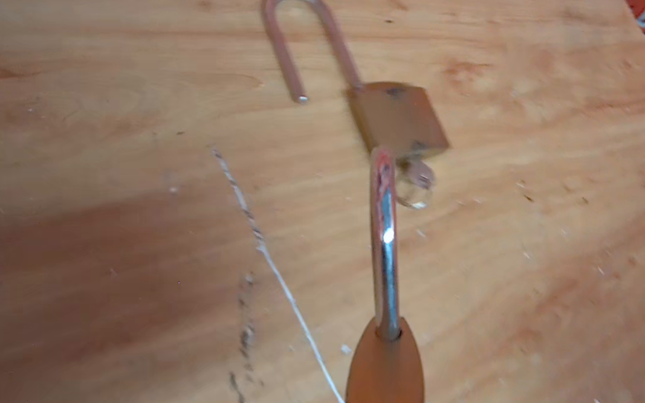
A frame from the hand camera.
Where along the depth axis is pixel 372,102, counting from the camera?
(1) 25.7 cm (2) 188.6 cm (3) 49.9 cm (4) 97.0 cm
(1)
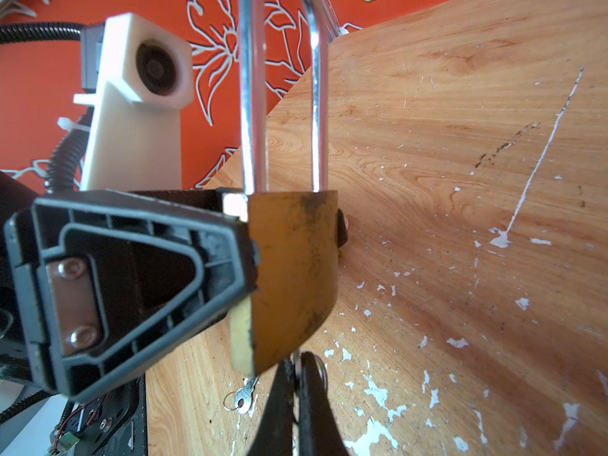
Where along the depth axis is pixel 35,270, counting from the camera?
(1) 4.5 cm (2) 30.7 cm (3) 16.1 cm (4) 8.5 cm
(4)
